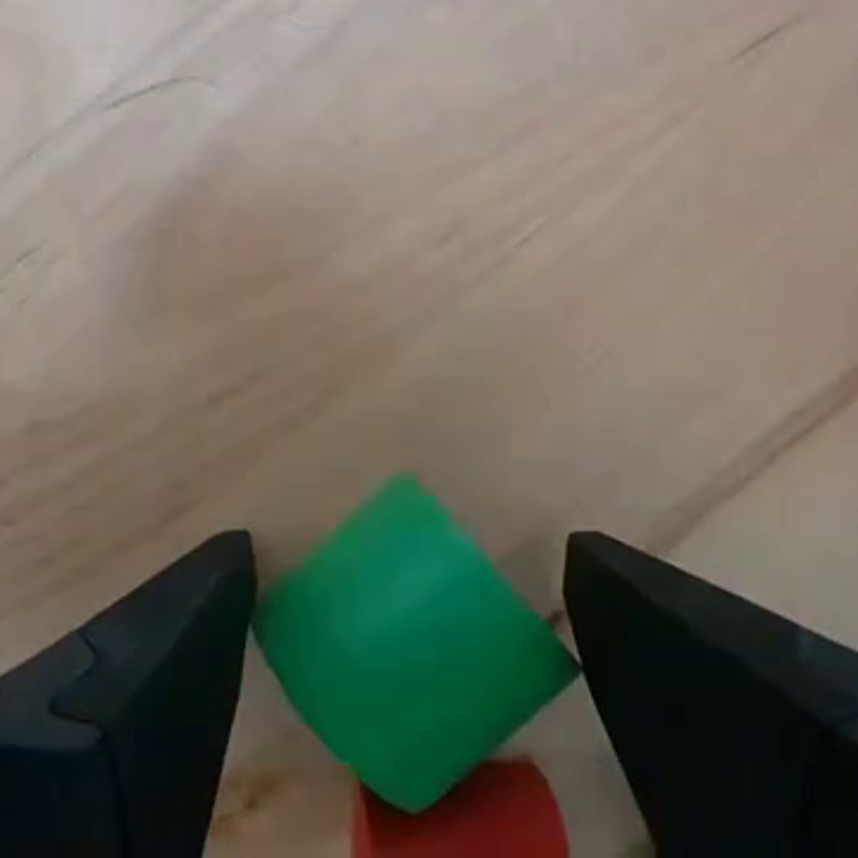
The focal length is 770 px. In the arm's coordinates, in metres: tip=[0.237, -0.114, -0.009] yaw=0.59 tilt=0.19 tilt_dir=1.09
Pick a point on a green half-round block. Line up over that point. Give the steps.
Green half-round block: at (420, 658)
Spot straight below the gripper: (399, 571)
Error right in the picture ~ -0.001 m
Error up in the picture ~ -0.005 m
Picture right, in the arm's axes = (cos(yaw), sin(yaw)) = (cos(0.59), sin(0.59)) = (0.831, 0.556)
Picture up, in the arm's axes = (-sin(yaw), cos(yaw)) = (-0.556, 0.831)
Move = error right * picture right + error up * picture up = -0.001 * (0.831, 0.556) + (-0.005) * (-0.556, 0.831) = (0.002, -0.005) m
New position = tip + move = (0.237, -0.114) + (0.002, -0.005) = (0.239, -0.119) m
Length of the move = sqrt(0.002**2 + (-0.005)**2) = 0.005 m
Lined up already (within 0.02 m)? 0.005 < 0.02, so yes
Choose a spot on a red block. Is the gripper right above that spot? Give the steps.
Red block: at (494, 818)
Spot straight below the gripper: (399, 571)
Error right in the picture ~ 0.012 m
Error up in the picture ~ -0.034 m
Picture right, in the arm's axes = (cos(yaw), sin(yaw)) = (cos(0.59), sin(0.59)) = (0.831, 0.556)
Picture up, in the arm's axes = (-sin(yaw), cos(yaw)) = (-0.556, 0.831)
Move = error right * picture right + error up * picture up = 0.012 * (0.831, 0.556) + (-0.034) * (-0.556, 0.831) = (0.029, -0.022) m
New position = tip + move = (0.237, -0.114) + (0.029, -0.022) = (0.266, -0.136) m
Length of the move = sqrt(0.029**2 + (-0.022)**2) = 0.036 m
Lined up (within 0.02 m)? 0.036 >= 0.02, so no
